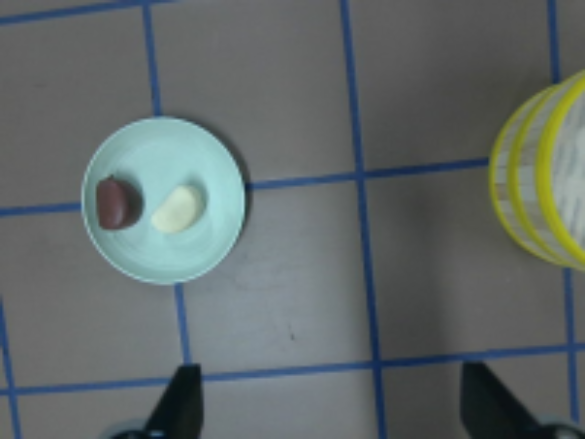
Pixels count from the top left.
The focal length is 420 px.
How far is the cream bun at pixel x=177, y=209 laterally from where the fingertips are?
Left 150 millimetres.

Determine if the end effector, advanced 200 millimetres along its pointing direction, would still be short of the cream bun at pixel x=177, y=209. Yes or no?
Yes.

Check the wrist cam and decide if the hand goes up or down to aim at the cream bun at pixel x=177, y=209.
Up.

